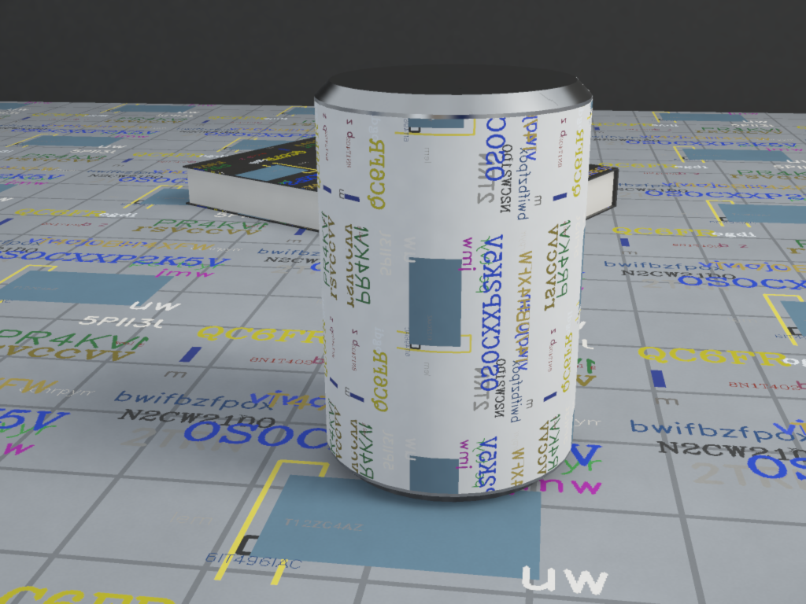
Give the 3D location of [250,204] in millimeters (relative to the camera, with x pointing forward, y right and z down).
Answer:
(551, -86, -55)

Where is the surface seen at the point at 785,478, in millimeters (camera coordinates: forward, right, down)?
(277, 109, 50)

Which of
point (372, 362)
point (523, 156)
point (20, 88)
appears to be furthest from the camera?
point (20, 88)

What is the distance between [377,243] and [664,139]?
58.0cm

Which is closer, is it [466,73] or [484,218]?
[484,218]

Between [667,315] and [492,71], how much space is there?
0.168 meters

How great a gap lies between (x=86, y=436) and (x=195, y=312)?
0.111 m

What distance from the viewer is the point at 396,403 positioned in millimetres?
256

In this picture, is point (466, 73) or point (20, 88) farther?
point (20, 88)

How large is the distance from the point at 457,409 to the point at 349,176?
0.066 meters

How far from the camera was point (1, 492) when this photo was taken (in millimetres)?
273

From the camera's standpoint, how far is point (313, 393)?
1.091 ft

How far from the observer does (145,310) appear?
1.349ft

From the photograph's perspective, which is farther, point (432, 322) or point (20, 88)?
point (20, 88)

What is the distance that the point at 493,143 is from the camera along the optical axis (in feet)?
0.754

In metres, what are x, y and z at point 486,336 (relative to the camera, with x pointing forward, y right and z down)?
(0.246, 0.021, 0.009)

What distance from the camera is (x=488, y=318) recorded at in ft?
0.803

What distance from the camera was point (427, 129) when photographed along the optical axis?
0.229m

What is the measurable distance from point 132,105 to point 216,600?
2.654ft

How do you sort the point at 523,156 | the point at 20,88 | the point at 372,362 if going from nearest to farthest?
the point at 523,156
the point at 372,362
the point at 20,88

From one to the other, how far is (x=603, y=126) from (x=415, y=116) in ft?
2.079

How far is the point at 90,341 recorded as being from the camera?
378mm

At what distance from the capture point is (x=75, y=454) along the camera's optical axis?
0.294 m
